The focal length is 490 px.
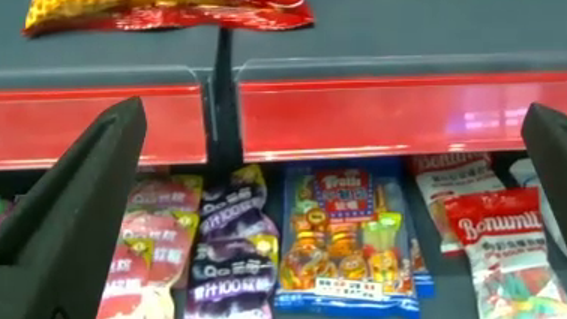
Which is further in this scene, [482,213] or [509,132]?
[482,213]

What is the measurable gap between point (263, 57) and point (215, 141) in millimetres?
49

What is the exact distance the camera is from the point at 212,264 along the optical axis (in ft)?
2.007

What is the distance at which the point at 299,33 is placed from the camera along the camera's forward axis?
0.264 metres

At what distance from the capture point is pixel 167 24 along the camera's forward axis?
0.262 m

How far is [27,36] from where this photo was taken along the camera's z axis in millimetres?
264

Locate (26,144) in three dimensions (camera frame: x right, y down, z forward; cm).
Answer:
(-12.7, -0.7, 24.9)

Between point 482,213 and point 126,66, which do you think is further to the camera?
point 482,213

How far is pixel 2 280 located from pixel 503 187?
2.189 ft

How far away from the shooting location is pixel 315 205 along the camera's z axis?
61.8 cm

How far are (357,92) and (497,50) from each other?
0.077 m

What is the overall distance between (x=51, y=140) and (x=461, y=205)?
51.0cm

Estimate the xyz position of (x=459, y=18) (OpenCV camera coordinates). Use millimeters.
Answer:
(99, -78, 270)

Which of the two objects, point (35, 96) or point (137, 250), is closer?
point (35, 96)

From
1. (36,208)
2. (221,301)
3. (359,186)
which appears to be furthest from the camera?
(359,186)

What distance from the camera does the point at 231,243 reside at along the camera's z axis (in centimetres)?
62.4

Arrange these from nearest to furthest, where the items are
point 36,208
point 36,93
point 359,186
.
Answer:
point 36,208 < point 36,93 < point 359,186

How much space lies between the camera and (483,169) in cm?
66.8

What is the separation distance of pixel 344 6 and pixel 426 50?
2.37 inches

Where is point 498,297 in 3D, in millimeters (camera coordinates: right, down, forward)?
(244, 157, 557)

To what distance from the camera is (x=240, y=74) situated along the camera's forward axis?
24.1cm

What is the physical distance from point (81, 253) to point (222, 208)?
56.9 centimetres

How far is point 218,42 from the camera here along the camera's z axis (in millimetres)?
263
